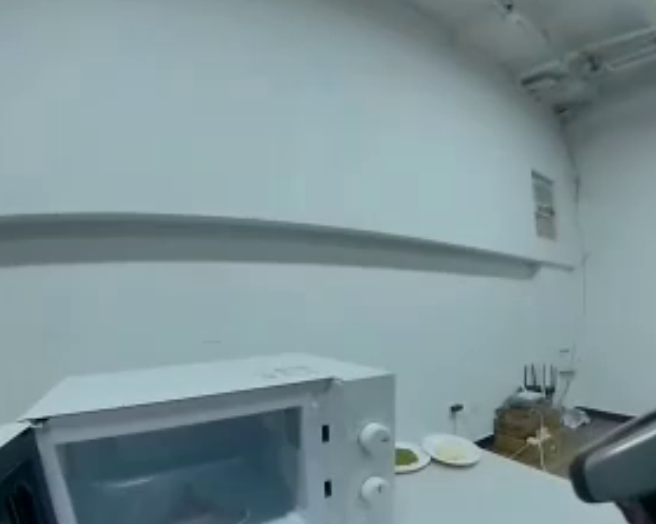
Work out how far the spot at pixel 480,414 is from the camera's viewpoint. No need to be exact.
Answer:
2.3 meters
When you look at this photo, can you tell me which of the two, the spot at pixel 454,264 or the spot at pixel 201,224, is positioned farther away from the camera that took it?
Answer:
The spot at pixel 454,264
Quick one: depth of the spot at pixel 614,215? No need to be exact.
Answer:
2.8 meters
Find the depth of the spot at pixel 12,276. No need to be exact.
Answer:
1.1 meters
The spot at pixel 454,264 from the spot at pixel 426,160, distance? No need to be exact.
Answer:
0.7 meters
